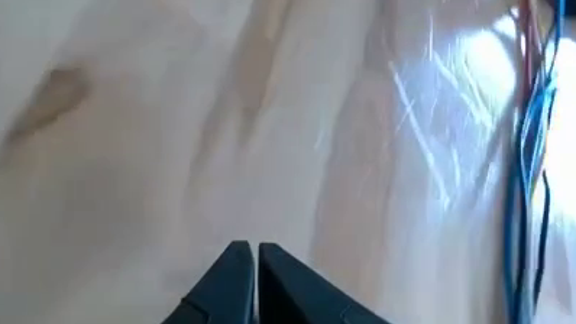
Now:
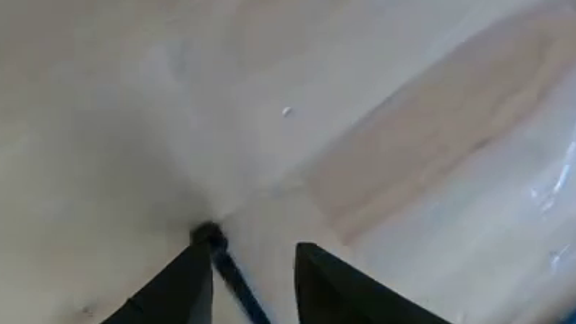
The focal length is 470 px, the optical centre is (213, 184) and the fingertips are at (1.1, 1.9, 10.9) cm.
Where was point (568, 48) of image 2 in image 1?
[385, 100]
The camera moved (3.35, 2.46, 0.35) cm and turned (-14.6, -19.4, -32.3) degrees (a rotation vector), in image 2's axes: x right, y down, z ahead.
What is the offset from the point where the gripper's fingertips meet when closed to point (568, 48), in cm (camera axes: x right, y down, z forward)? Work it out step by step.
In image 1: (385, 100)
Lens distortion: small
With the camera's turn undone = (385, 100) rotated by (14.6, 19.4, 32.3) degrees = (676, 133)
Parallax in x = 676 - 568 = 108 px
Pixels from centre = 676 - 213 = 463 px
Depth = (focal length * move right - pixels from centre * move ahead) / parallax = (470 * 3.35 - 463 * 0.35) / 108 = (1574.5 - 162.05) / 108 = 1412.45 / 108 = 13.1 cm
Right of the camera = (x - centre x) * depth / focal length = (568 - 213) * 13.1 / 470 = 9.9 cm
Down from the camera = (y - centre y) * depth / focal length = (48 - 184) * 13.1 / 470 = -3.8 cm
From the fingertips = (right, down, depth) - fingertips = (9.9, -3.8, 13.1) - (1.1, 1.9, 10.9) = (8.8, -5.7, 2.2) cm
Would closing now pinch that exact spot? no
